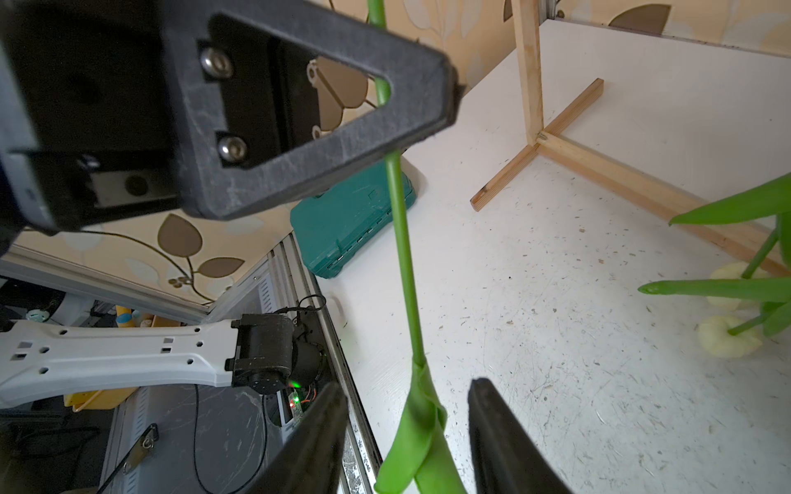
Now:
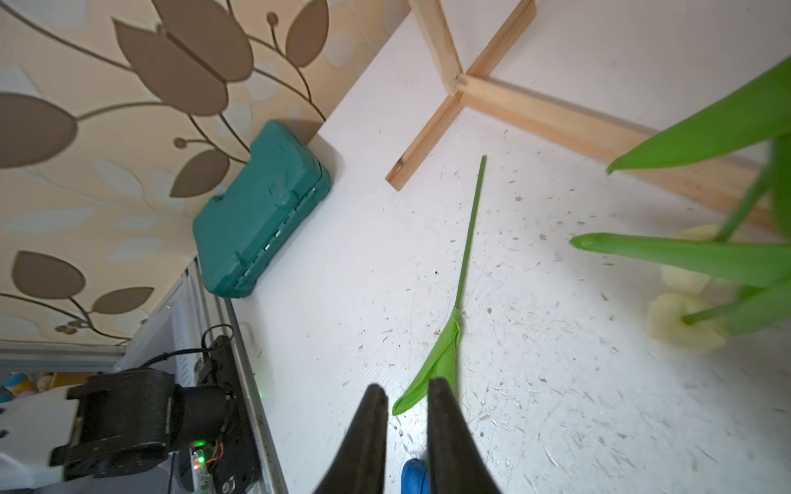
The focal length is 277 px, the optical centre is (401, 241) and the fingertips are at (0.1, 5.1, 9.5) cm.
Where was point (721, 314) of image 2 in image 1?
[754, 324]
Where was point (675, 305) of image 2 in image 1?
[722, 323]
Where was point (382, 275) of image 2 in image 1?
[462, 274]
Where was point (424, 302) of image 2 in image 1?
[498, 298]
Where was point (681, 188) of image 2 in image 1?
[712, 239]
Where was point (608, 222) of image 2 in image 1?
[654, 257]
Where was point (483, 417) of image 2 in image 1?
[547, 386]
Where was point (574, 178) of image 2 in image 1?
[629, 221]
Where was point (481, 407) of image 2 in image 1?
[545, 379]
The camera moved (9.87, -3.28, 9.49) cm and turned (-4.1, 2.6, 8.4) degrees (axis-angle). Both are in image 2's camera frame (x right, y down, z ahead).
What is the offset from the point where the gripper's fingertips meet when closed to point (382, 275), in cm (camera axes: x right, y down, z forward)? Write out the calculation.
In image 1: (462, 274)
Lens distortion: small
With the camera's turn undone = (462, 274) rotated by (4.1, -2.6, -8.4) degrees = (451, 246)
Disparity in x = 451 - 382 = 69 px
Pixels from centre = 451 - 401 = 50 px
Depth = (focal length × move right - pixels from centre × move ahead) / disparity = (277 × 9.87 - 50 × 9.49) / 69 = (2733.99 - 474.5) / 69 = 2259.49 / 69 = 32.7 cm
Right of the camera ≈ -2.2 cm
Down from the camera ≈ 3.7 cm
Offset = (right, down, depth) - fingertips = (-2.2, 3.7, 32.7) - (0.1, 5.1, 9.5) = (-2.3, -1.4, 23.2) cm
Would closing now pinch that exact spot? no
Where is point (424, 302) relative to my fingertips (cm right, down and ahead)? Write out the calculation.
In image 1: (498, 298)
Lens distortion: small
With the camera's turn undone = (498, 298) rotated by (4.1, -2.6, -8.4) degrees = (489, 264)
Disparity in x = 489 - 424 = 65 px
Pixels from centre = 489 - 401 = 88 px
Depth = (focal length × move right - pixels from centre × move ahead) / disparity = (277 × 9.87 - 88 × 9.49) / 65 = (2733.99 - 835.12) / 65 = 1898.87 / 65 = 29.2 cm
Right of the camera ≈ 2.4 cm
Down from the camera ≈ 6.0 cm
Offset = (right, down, depth) - fingertips = (2.4, 6.0, 29.2) - (0.1, 5.1, 9.5) = (2.3, 0.9, 19.7) cm
Would closing now pinch that exact spot? no
